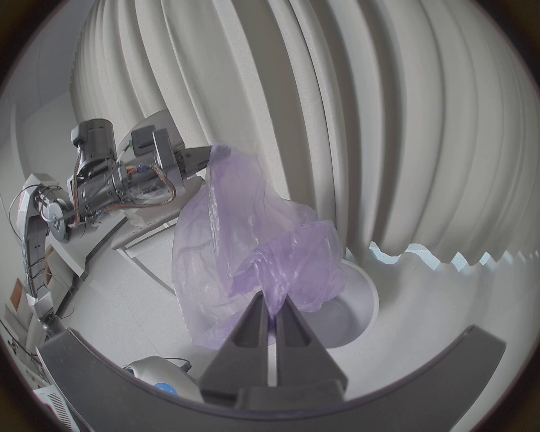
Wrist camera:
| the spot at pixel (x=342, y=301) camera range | 433 mm. |
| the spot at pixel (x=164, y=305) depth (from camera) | 611 mm. |
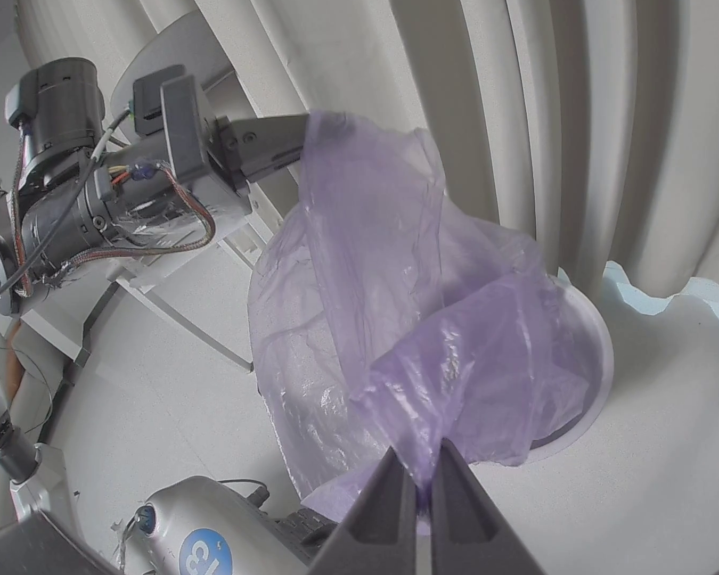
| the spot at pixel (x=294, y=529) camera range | 320 mm. |
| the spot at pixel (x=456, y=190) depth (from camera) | 415 mm. |
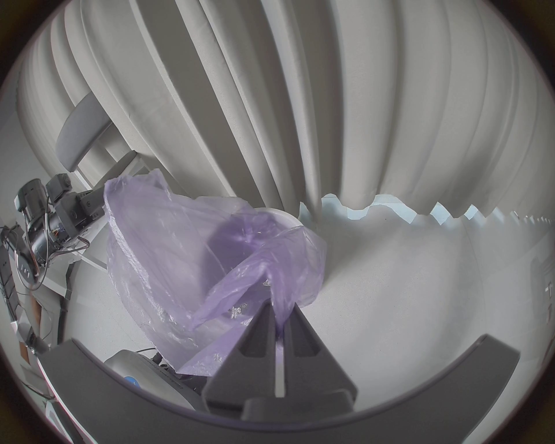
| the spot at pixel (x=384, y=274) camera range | 392 mm. |
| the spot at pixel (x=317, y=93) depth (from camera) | 260 mm. |
